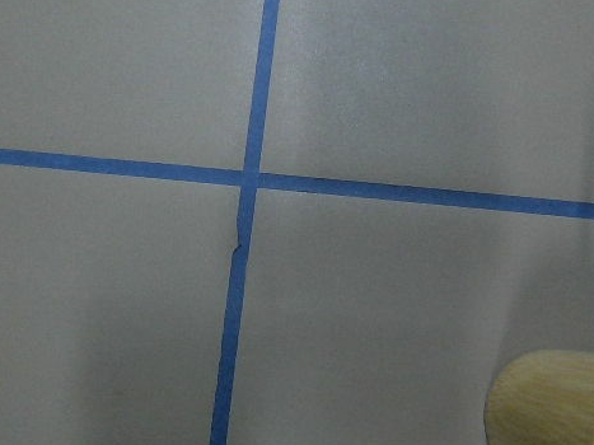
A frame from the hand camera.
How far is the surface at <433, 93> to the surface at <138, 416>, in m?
Straight line: 0.272 meters.
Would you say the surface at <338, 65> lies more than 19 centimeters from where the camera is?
yes
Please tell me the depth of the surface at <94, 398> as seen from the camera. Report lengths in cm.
The depth is 35.2 centimeters.
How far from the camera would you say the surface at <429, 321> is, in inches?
14.0 inches from the camera.
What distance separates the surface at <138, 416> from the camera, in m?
About 0.350 meters.
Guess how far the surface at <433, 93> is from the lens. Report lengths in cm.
It's 38.0 centimeters away.
